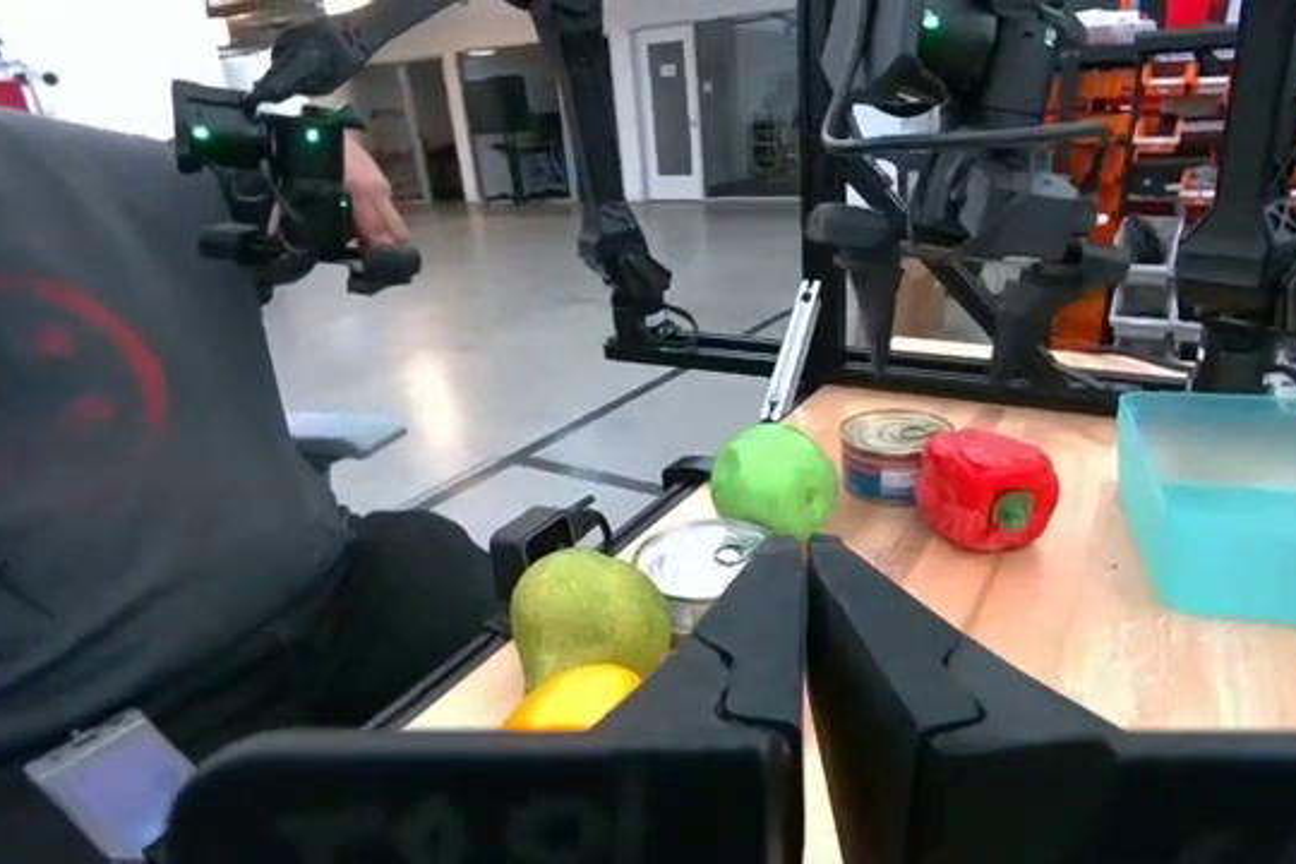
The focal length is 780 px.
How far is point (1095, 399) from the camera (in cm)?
68.8
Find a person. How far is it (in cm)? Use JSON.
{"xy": [116, 481], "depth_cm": 50.7}
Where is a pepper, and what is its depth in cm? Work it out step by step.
Location: (985, 488)
Endpoints: (917, 480), (1057, 502)
Apparent size = √((1057 - 917)² + (502 - 480)²) = 142 px
Real size ≈ 8.7 cm
Distance from the camera = focal length · real size / apparent size = 780 · 8.7 / 142 = 47.8 cm
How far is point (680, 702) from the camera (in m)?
0.06
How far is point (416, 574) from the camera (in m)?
0.69
